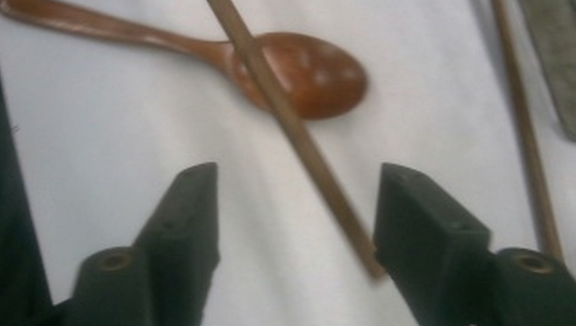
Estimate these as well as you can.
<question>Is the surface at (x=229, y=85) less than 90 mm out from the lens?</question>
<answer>no</answer>
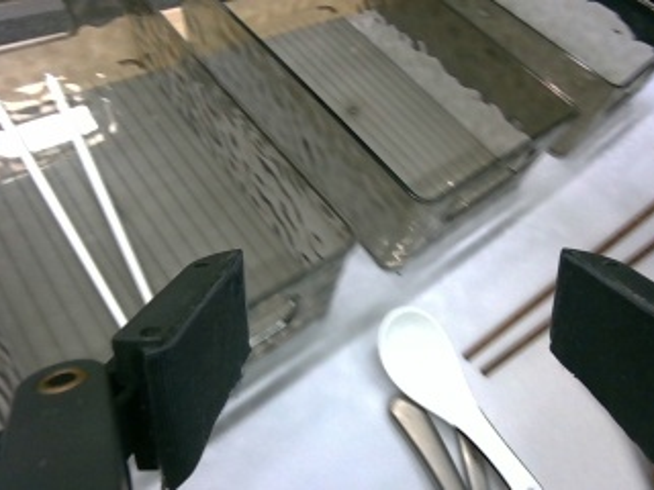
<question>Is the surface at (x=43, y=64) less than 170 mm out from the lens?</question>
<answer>no</answer>
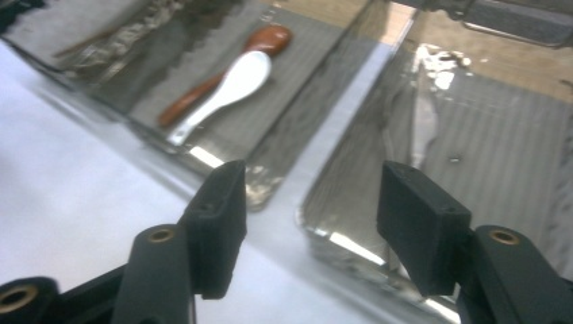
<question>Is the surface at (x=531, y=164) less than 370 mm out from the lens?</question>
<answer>yes</answer>
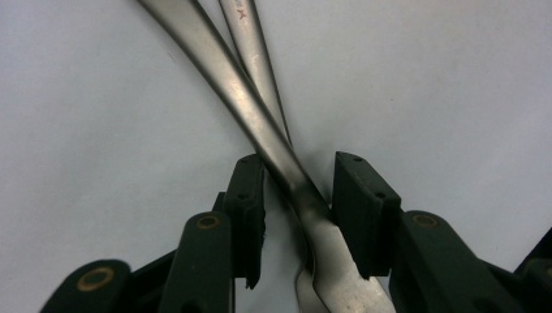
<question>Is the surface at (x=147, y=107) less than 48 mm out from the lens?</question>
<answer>no</answer>
